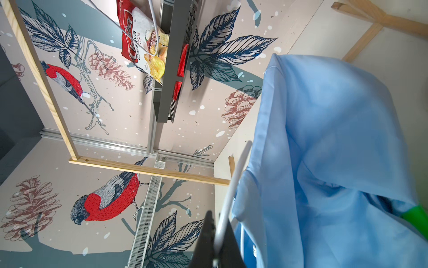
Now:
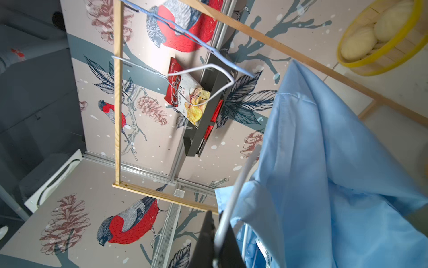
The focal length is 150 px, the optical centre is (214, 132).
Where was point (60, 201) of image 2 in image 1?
[20, 185]
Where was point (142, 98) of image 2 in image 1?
[93, 55]
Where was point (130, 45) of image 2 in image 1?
out of view
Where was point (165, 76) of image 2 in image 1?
[115, 20]
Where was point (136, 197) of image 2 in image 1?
[113, 173]
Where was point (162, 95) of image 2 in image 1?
[118, 49]
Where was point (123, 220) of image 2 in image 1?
[99, 197]
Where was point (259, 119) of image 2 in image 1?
[239, 75]
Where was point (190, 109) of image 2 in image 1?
[151, 62]
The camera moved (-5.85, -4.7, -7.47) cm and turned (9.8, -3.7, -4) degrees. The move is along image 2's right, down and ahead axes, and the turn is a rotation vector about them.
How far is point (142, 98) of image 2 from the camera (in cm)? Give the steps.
In image 1: (93, 55)
Lens distortion: small, but non-square pixels can throw off triangulation
Depth by eye ≈ 70.1 cm
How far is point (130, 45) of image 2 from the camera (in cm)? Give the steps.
In image 1: out of view, so can't triangulate
Depth by eye ≈ 57.2 cm
